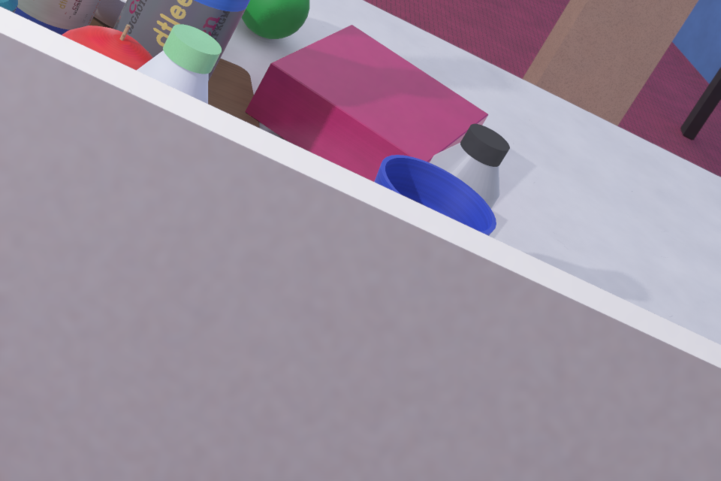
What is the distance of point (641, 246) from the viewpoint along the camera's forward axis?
4.561ft

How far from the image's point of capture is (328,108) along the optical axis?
3.930 ft

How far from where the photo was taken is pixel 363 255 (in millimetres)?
618

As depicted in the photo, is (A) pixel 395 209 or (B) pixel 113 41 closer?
(A) pixel 395 209

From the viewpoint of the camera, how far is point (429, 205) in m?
1.104

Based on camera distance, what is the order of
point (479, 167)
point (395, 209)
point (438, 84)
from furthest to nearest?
point (438, 84), point (479, 167), point (395, 209)

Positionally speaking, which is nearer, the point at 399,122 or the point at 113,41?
the point at 113,41

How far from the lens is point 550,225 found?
1.332 meters

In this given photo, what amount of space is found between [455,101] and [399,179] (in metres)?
0.244

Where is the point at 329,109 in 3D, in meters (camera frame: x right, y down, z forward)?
(-0.022, -0.092, 1.198)

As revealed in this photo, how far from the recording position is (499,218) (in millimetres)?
1294

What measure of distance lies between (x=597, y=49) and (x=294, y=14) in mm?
1606

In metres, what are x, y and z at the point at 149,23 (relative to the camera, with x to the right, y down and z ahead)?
(-0.132, -0.136, 1.071)

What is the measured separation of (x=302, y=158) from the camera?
2.012 ft

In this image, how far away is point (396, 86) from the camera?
50.63 inches

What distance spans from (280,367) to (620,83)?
7.638 ft

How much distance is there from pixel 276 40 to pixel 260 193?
0.781 meters

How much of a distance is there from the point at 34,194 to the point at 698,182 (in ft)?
3.555

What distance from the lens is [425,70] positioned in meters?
1.487

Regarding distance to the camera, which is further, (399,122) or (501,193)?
(501,193)

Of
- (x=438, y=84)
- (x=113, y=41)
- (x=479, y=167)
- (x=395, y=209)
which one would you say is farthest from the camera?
(x=438, y=84)

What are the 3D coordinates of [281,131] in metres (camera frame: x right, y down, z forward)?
(-0.056, -0.077, 1.215)

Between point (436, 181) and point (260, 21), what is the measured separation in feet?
0.978
